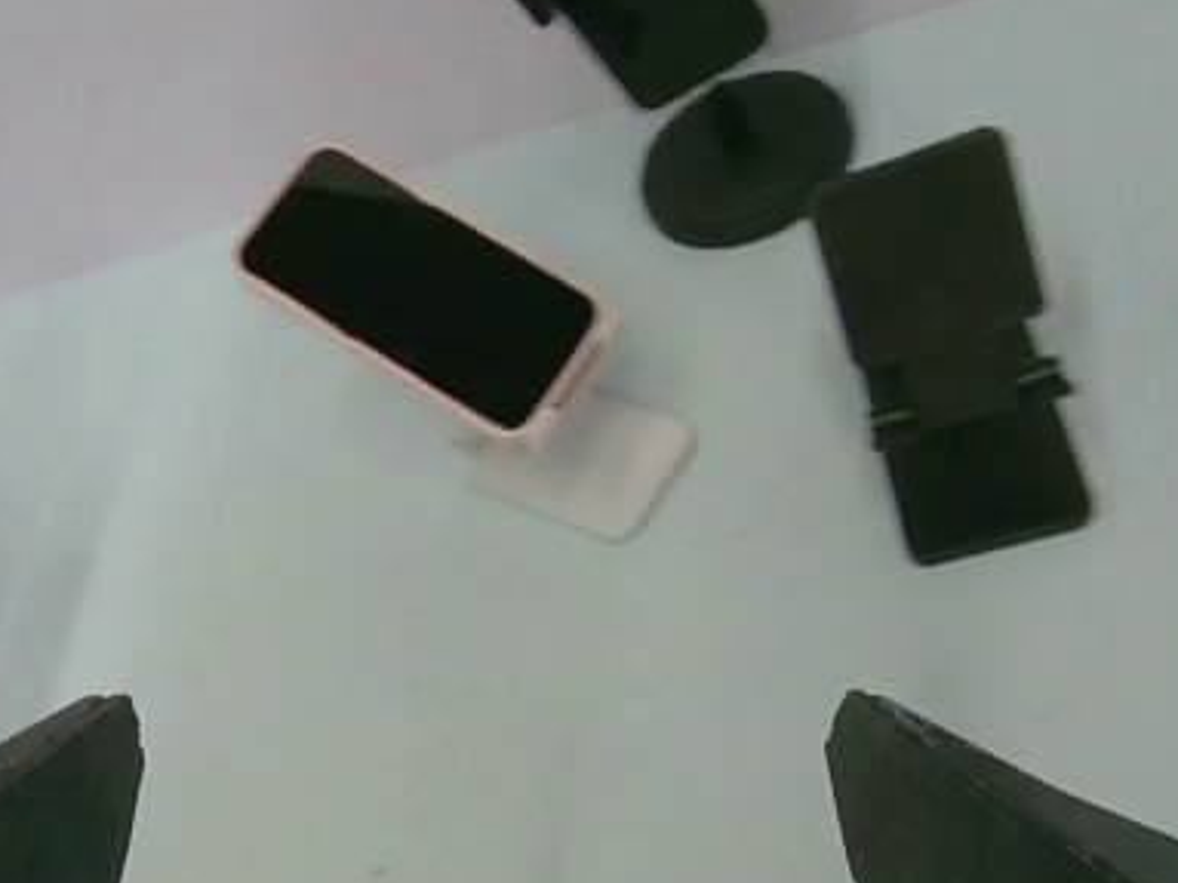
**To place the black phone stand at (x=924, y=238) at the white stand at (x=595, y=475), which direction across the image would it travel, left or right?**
Left

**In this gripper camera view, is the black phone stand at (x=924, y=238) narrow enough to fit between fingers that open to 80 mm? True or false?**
True

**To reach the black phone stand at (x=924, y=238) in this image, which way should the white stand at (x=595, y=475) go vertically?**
Up

